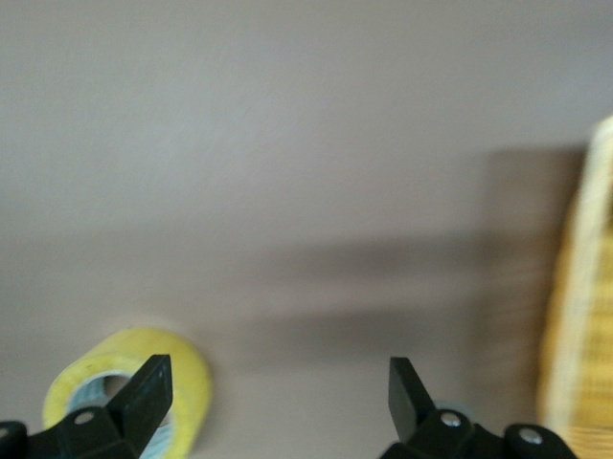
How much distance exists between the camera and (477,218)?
0.965 ft

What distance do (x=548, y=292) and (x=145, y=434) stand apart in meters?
0.301

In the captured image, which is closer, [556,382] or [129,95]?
[556,382]

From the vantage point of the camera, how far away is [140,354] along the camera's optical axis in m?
0.265

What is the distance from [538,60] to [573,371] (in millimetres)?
230

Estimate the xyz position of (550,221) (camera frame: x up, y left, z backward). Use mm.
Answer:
(8, -190, -290)

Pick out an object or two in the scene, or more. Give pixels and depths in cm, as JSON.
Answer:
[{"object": "tape", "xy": [187, 382], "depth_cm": 27.6}]

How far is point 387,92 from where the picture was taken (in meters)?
0.289

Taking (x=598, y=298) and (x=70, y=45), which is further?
(x=70, y=45)

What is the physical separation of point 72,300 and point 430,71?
34.7 centimetres

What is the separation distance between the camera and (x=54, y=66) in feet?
0.956

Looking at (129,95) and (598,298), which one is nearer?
(598,298)

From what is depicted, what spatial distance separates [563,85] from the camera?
283 mm

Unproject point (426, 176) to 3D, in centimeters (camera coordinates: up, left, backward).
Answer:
(4.3, -9.3, -29.4)

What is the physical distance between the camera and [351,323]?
30.8 cm

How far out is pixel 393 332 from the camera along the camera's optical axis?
307 millimetres

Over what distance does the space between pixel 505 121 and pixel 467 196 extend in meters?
0.064

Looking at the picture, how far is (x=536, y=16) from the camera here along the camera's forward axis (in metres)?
0.280
